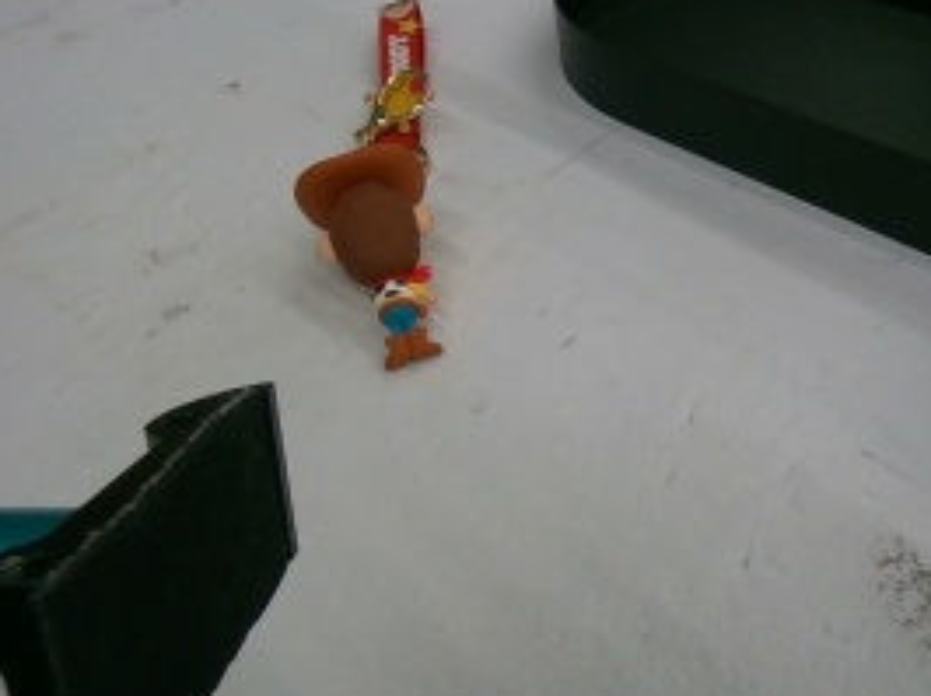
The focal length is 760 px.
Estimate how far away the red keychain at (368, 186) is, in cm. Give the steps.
Physical size ≈ 3.8 cm
Endpoints: (295, 190), (424, 183)
Size in the image = √((424 - 295)² + (190 - 183)²) = 129 px
Distance = focal length × physical size / size in the image = 760 × 3.8 / 129 = 22.4 cm
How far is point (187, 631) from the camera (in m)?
0.07
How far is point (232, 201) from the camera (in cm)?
27.6
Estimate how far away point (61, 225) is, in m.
0.28
